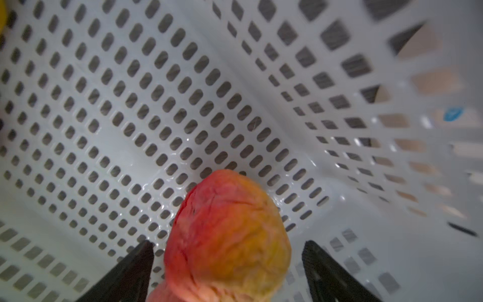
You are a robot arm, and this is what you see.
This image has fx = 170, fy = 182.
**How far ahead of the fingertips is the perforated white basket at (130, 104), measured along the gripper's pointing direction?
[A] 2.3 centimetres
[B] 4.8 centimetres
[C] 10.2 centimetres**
[B]

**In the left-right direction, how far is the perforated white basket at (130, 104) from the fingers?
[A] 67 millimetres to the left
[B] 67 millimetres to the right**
[A]

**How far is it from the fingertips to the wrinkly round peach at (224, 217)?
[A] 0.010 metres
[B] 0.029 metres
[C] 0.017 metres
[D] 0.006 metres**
[B]

